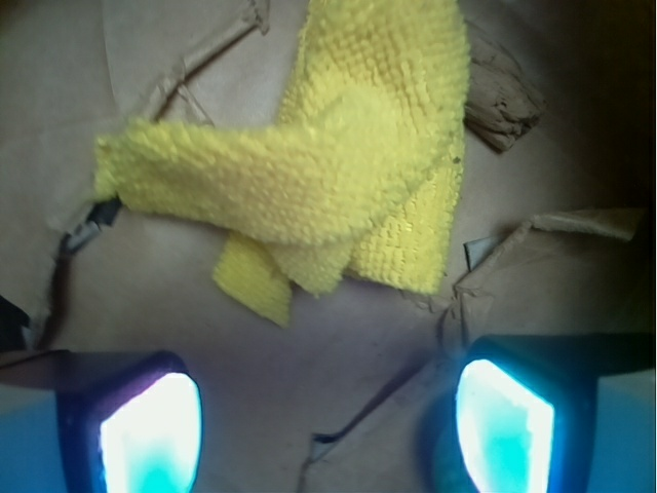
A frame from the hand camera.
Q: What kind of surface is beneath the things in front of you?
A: Brown paper or cardboard
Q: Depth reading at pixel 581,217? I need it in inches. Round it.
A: About 3 in.
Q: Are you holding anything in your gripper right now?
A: No, nothing appears to be held between my gripper's fingers.
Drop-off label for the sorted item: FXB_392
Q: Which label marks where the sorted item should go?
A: The sorted item should go to the place labelled FXB_392.
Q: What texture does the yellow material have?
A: Bumpy and woven-looking
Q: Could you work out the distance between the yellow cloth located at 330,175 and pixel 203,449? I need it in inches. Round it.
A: I get 4 in.
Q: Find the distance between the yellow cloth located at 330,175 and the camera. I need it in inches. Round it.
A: The yellow cloth located at 330,175 sits about 2 in away.
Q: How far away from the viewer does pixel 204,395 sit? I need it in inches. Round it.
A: Looks like 4 in.
